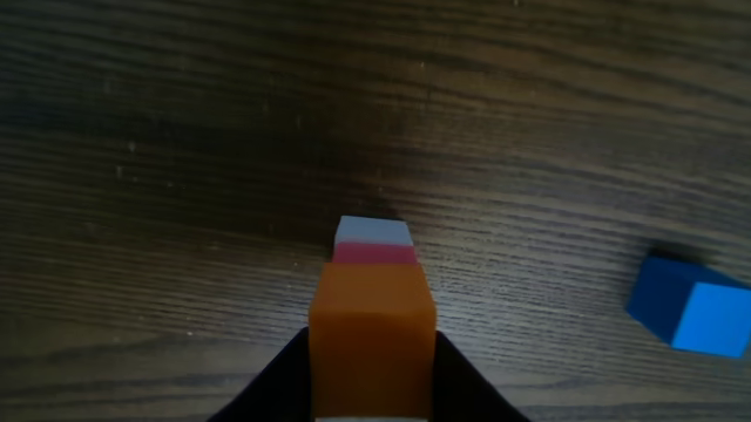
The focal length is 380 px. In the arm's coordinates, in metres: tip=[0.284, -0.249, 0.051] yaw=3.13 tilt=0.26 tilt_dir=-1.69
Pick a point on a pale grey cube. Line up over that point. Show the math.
Pale grey cube: pixel (376, 230)
Spot straight below the gripper: (368, 351)
Error right in the image ≈ 0.002 m
Error up in the image ≈ 0.020 m
Image right, in the arm's axes = (cos(yaw), sin(yaw)) = (cos(3.13), sin(3.13)) = (-1.000, 0.012)
Image up, in the arm's axes = (-sin(yaw), cos(yaw)) = (-0.012, -1.000)
Move = error right * image right + error up * image up = 0.002 * (-1.000, 0.012) + 0.020 * (-0.012, -1.000) = (-0.002, -0.020) m
Goal = tip + move = (0.284, -0.249) + (-0.002, -0.020) = (0.282, -0.269) m
Length of the move = sqrt((-0.002)^2 + (-0.020)^2) = 0.02010 m
Lined up before the move (within 0.02 m)? 0.02010 >= 0.02, so no
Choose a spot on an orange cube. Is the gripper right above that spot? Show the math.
Orange cube: pixel (372, 334)
Spot straight below the gripper: (368, 351)
Error right in the image ≈ 0.000 m
Error up in the image ≈ 0.012 m
Image right, in the arm's axes = (cos(yaw), sin(yaw)) = (cos(3.13), sin(3.13)) = (-1.000, 0.012)
Image up, in the arm's axes = (-sin(yaw), cos(yaw)) = (-0.012, -1.000)
Move = error right * image right + error up * image up = 0.000 * (-1.000, 0.012) + 0.012 * (-0.012, -1.000) = (0.000, -0.012) m
Goal = tip + move = (0.284, -0.249) + (0.000, -0.012) = (0.284, -0.261) m
Length of the move = sqrt(0.000^2 + (-0.012)^2) = 0.012 m
Lined up (within 0.02 m)? 0.012 < 0.02, so yes
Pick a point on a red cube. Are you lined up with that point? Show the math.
Red cube: pixel (376, 253)
Spot straight below the gripper: (368, 351)
Error right in the image ≈ 0.002 m
Error up in the image ≈ 0.019 m
Image right, in the arm's axes = (cos(yaw), sin(yaw)) = (cos(3.13), sin(3.13)) = (-1.000, 0.012)
Image up, in the arm's axes = (-sin(yaw), cos(yaw)) = (-0.012, -1.000)
Move = error right * image right + error up * image up = 0.002 * (-1.000, 0.012) + 0.019 * (-0.012, -1.000) = (-0.002, -0.019) m
Goal = tip + move = (0.284, -0.249) + (-0.002, -0.019) = (0.282, -0.268) m
Length of the move = sqrt((-0.002)^2 + (-0.019)^2) = 0.019 m
Lined up (within 0.02 m)? 0.019 < 0.02, so yes
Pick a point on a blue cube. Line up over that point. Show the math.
Blue cube: pixel (692, 307)
Spot straight below the gripper: (368, 351)
Error right in the image ≈ 0.113 m
Error up in the image ≈ -0.002 m
Image right, in the arm's axes = (cos(yaw), sin(yaw)) = (cos(3.13), sin(3.13)) = (-1.000, 0.012)
Image up, in the arm's axes = (-sin(yaw), cos(yaw)) = (-0.012, -1.000)
Move = error right * image right + error up * image up = 0.113 * (-1.000, 0.012) + (-0.002) * (-0.012, -1.000) = (-0.113, 0.003) m
Goal = tip + move = (0.284, -0.249) + (-0.113, 0.003) = (0.171, -0.246) m
Length of the move = sqrt((-0.113)^2 + 0.003^2) = 0.113 m
Lined up before the move (within 0.02 m)? 0.113 >= 0.02, so no
